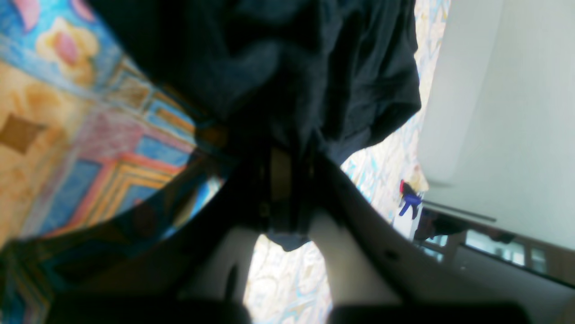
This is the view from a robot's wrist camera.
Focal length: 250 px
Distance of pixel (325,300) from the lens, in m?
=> The z-distance from the camera to pixel (325,300) is 0.202 m.
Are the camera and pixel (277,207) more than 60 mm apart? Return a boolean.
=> True
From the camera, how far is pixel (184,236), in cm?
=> From the viewpoint of this photo, pixel (184,236) is 6.1 cm away.
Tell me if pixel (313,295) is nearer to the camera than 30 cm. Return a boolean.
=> True
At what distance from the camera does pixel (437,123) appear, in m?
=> Pixel (437,123) appears at a camera distance of 0.362 m.
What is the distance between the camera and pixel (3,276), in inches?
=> Seen from the camera, pixel (3,276) lies at a depth of 2.2 in.
